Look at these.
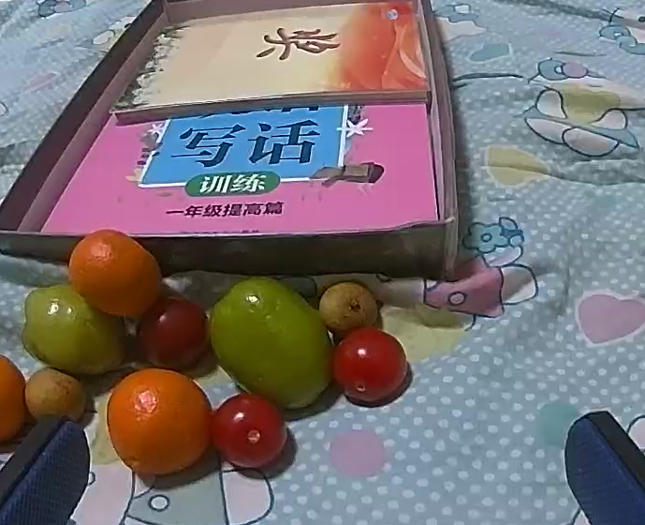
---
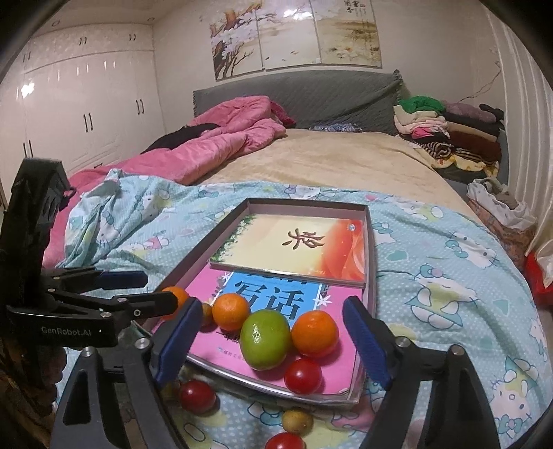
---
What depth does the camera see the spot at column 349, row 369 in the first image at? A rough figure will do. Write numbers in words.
Twenty-one centimetres
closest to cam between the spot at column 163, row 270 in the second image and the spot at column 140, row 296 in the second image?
The spot at column 140, row 296 in the second image
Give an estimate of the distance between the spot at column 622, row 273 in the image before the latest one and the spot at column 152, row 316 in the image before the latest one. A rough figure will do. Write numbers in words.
Twenty-one centimetres
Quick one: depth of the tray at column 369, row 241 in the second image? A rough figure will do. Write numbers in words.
Twenty-six centimetres
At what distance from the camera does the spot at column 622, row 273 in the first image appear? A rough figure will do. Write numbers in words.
Twenty-four centimetres
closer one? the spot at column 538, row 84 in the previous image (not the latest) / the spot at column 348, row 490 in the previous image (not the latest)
The spot at column 348, row 490 in the previous image (not the latest)
